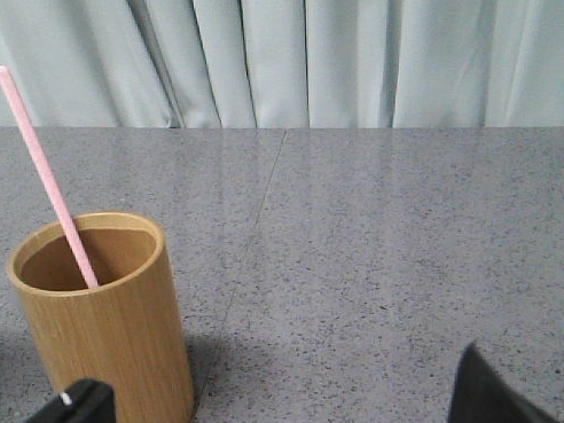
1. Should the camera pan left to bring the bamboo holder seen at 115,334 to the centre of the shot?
yes
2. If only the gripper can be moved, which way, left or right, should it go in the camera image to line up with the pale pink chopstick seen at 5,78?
left
